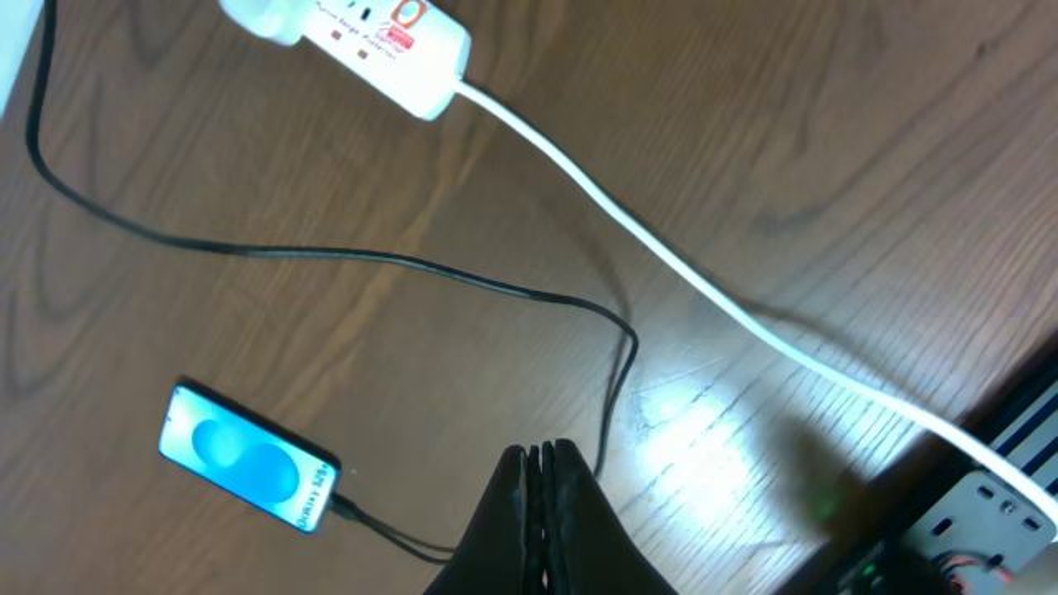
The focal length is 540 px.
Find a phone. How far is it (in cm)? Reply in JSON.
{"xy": [228, 445], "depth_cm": 45.1}
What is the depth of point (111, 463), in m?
0.483
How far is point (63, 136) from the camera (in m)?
0.431
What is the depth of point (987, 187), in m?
0.336
